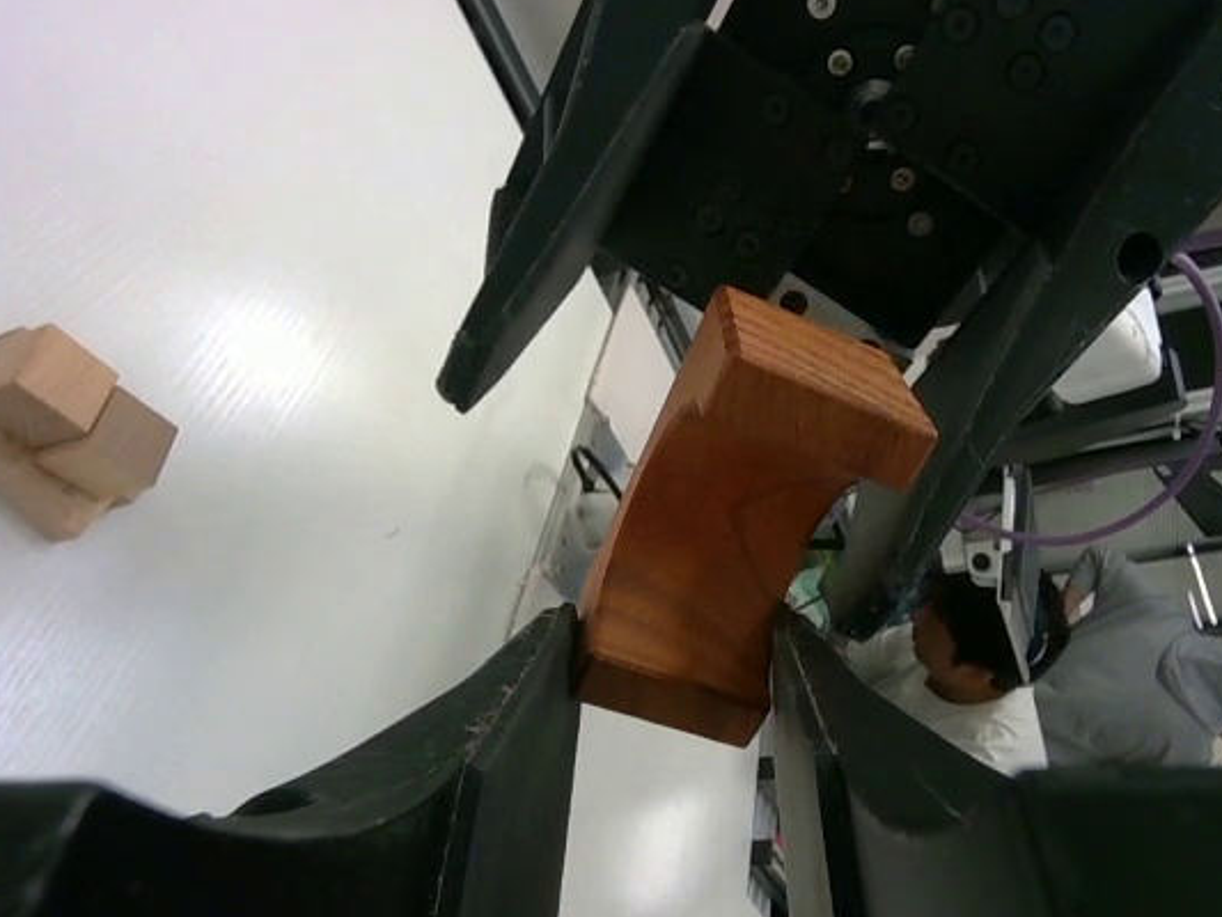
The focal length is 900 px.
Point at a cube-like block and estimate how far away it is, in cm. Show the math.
Location: (40, 386)
Endpoints: (6, 432), (72, 340)
Apparent size = √((72 - 6)² + (432 - 340)²) = 113 px
Actual size ≈ 4.0 cm
Distance = focal length · actual size / apparent size = 900 · 4.0 / 113 = 31.9 cm
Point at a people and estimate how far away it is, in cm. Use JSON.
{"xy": [1170, 686], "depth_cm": 269.8}
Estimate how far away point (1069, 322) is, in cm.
15.2
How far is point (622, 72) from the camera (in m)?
0.139
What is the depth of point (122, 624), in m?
0.372
